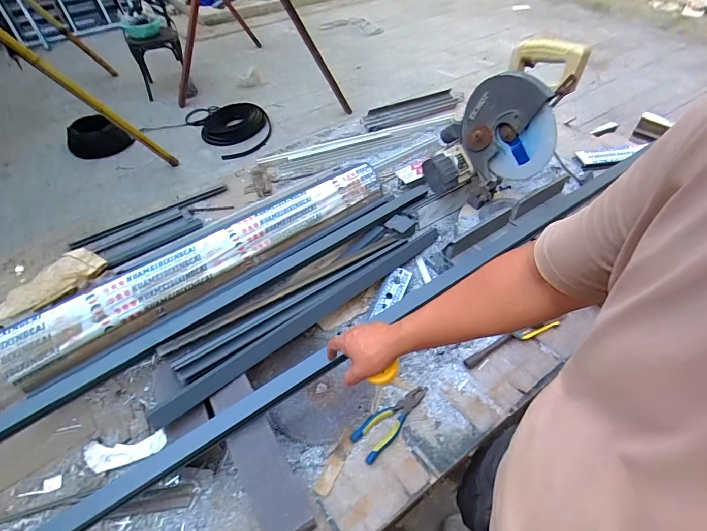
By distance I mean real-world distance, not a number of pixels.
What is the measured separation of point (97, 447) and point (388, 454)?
1.933ft

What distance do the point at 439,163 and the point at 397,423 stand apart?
2.210 feet

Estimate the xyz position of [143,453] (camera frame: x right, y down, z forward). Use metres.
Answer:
(-0.429, 0.384, 0.761)

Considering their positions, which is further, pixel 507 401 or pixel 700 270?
pixel 507 401

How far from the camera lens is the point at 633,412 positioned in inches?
10.28

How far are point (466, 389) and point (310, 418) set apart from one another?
0.343 meters

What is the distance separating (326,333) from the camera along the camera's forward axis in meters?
0.938

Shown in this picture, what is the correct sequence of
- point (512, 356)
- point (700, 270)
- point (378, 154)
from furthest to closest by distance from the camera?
point (378, 154)
point (512, 356)
point (700, 270)

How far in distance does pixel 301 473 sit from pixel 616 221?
675mm

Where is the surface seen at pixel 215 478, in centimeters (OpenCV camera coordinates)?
(-26.6, 41.1, 72.0)

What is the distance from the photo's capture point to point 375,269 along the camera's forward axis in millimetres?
991

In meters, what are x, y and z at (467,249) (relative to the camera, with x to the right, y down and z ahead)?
(0.300, -0.041, 0.987)

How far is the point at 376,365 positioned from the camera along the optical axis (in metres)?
0.594

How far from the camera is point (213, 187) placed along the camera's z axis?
125.5cm

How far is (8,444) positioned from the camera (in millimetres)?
752

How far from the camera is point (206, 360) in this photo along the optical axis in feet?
2.532

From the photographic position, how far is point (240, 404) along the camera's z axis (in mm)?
707

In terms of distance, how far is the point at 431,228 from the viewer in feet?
3.673

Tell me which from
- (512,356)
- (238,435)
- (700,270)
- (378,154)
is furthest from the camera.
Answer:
(378,154)

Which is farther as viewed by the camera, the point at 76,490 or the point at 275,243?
the point at 275,243

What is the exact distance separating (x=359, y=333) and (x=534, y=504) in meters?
0.348

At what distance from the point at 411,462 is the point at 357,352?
0.287m

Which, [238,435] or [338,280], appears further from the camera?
[338,280]
